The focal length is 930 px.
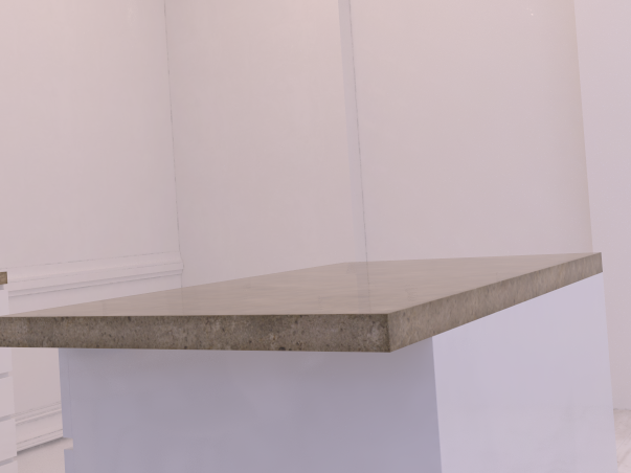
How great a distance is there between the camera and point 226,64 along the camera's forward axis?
528 centimetres

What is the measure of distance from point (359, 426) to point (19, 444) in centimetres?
340

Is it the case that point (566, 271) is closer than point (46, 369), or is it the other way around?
point (566, 271)

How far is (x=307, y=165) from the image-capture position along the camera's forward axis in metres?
5.05

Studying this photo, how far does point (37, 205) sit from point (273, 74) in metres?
1.49

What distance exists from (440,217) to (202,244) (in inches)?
56.4

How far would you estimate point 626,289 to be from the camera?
428 cm

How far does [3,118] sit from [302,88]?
1.59 meters

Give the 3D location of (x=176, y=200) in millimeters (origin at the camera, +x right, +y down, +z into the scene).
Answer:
(-825, -215, 5485)

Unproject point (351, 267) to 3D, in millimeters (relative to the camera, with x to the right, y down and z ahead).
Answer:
(82, 71, 2155)

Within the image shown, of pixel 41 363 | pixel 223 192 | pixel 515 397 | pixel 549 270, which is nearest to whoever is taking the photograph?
pixel 515 397

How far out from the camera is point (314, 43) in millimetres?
4993

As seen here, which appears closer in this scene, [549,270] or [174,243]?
[549,270]

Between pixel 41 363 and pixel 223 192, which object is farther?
pixel 223 192

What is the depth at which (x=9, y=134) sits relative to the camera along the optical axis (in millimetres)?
4376

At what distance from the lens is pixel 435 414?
1205 millimetres

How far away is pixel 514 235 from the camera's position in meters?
4.66

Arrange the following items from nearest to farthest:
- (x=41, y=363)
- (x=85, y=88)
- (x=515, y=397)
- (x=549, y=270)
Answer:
(x=515, y=397) < (x=549, y=270) < (x=41, y=363) < (x=85, y=88)

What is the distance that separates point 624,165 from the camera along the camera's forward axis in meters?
4.25

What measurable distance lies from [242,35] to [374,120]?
3.03ft

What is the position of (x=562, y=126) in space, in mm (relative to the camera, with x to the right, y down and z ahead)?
(1203, -539, 4515)

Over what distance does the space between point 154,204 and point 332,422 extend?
4158mm

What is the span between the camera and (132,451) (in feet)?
4.76
